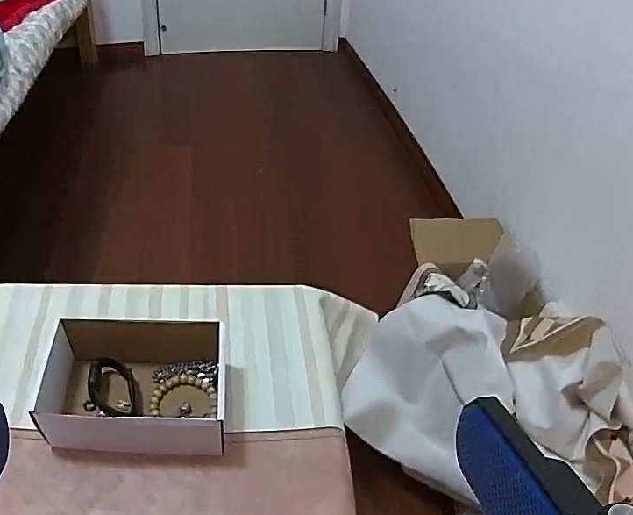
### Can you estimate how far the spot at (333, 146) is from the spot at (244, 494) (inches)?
roughly 60.3 inches

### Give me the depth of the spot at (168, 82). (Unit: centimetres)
roughly 217.8 centimetres

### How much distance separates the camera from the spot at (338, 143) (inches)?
roughly 74.5 inches

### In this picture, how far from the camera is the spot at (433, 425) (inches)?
roughly 36.3 inches

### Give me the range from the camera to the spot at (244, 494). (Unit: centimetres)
roughly 48.0 centimetres

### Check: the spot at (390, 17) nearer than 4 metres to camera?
yes

